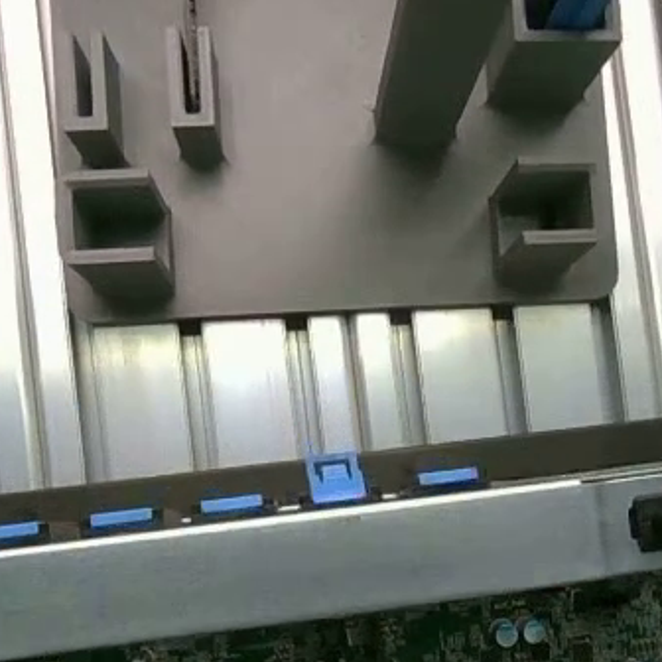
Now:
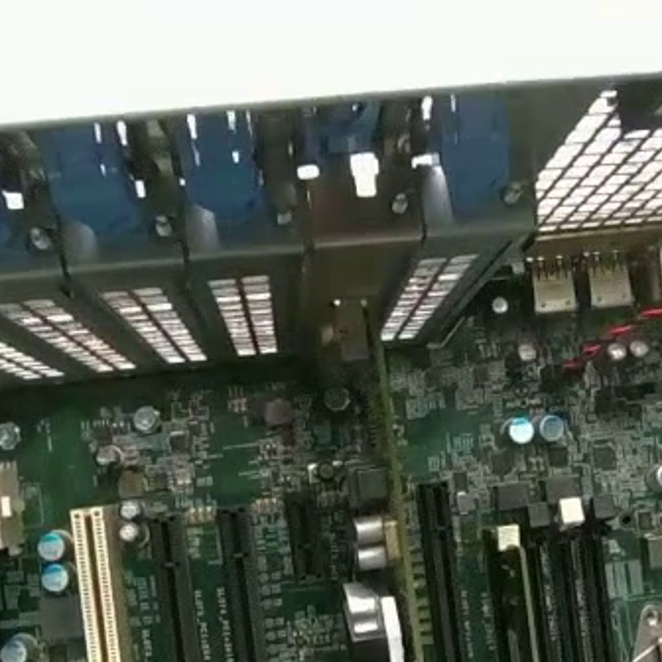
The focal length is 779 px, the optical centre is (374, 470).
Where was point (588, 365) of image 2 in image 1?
hidden
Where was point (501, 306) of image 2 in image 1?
hidden
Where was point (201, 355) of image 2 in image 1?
hidden
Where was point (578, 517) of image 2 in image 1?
out of view
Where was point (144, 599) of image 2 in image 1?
out of view
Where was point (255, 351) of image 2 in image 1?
hidden
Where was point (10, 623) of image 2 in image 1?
out of view
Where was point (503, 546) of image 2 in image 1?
out of view
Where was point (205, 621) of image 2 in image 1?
out of view
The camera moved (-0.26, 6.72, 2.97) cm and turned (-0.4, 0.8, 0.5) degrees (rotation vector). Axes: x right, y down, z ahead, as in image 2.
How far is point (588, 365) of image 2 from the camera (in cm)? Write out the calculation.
Match in image 1: hidden, so can't triangulate
Estimated depth ≈ 24.7 cm
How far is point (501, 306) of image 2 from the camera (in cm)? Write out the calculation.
Match in image 1: hidden, so can't triangulate
Estimated depth ≈ 23.7 cm
